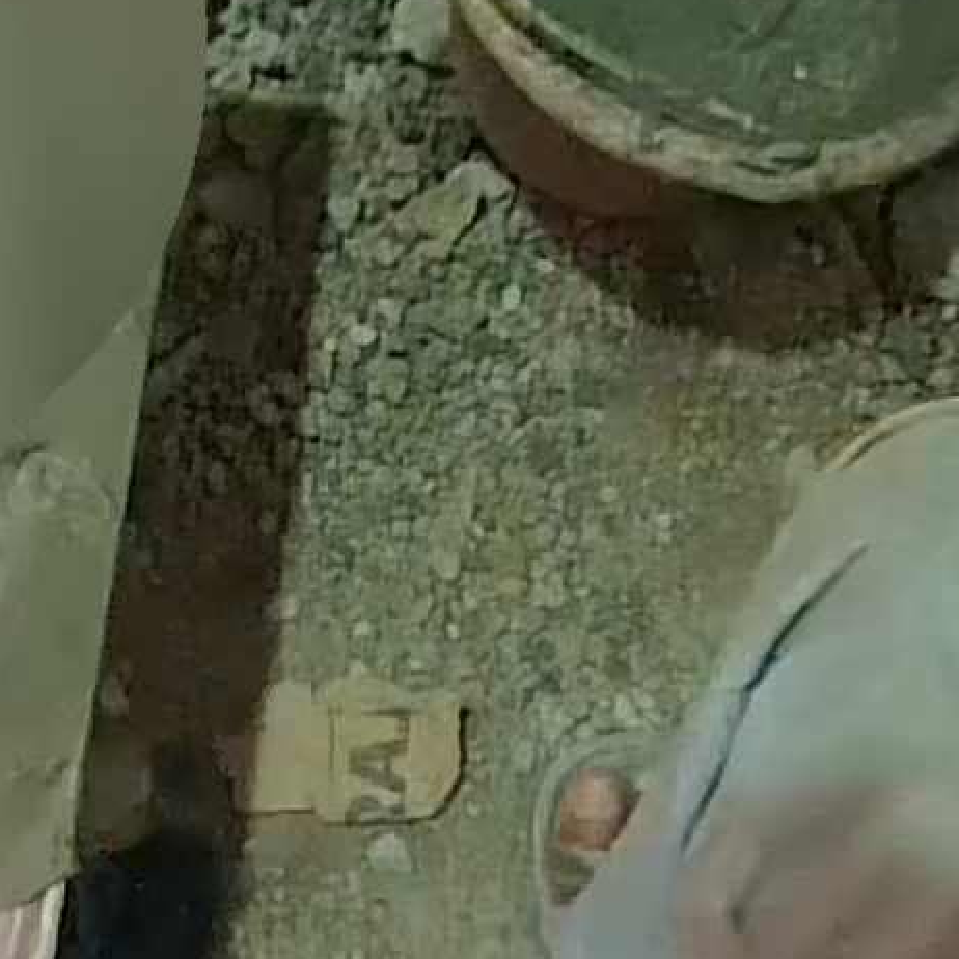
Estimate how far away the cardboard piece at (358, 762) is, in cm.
58.5
